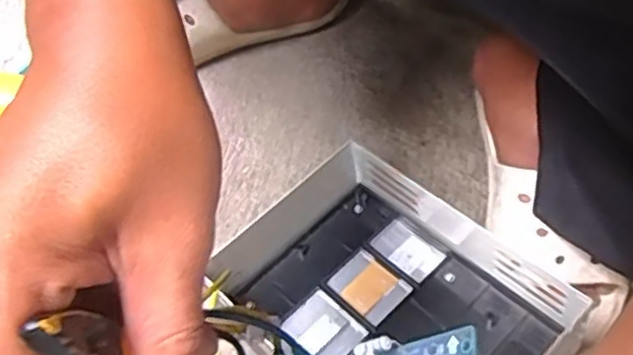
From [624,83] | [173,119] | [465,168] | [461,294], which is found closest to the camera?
[173,119]

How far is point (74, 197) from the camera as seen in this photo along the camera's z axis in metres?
0.180

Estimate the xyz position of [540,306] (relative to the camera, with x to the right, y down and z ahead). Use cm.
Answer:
(15.0, 8.6, 49.2)

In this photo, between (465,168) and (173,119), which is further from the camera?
(465,168)

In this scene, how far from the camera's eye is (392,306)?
1.637 feet

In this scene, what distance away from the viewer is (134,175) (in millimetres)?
187

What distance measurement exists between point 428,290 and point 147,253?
0.336 m

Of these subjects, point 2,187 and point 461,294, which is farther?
point 461,294

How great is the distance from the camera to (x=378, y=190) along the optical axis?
0.546m

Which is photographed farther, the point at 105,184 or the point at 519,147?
the point at 519,147

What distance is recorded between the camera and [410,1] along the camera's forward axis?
0.675 meters

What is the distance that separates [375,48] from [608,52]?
325 millimetres

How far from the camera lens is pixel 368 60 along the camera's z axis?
0.642 metres

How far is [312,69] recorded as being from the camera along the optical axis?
626 millimetres

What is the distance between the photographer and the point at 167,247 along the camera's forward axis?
19.8cm

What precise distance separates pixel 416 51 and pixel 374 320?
0.914 ft

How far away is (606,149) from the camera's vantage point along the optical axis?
0.508m

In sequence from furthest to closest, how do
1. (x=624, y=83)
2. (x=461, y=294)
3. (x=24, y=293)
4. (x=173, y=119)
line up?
(x=461, y=294)
(x=624, y=83)
(x=173, y=119)
(x=24, y=293)

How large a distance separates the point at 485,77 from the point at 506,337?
211mm

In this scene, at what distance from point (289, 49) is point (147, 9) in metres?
0.432

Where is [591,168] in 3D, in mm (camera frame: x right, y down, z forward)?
(195, -9, 511)

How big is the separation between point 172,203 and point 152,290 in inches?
1.08

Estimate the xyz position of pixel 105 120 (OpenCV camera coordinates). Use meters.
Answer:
(-0.061, -0.016, 0.186)
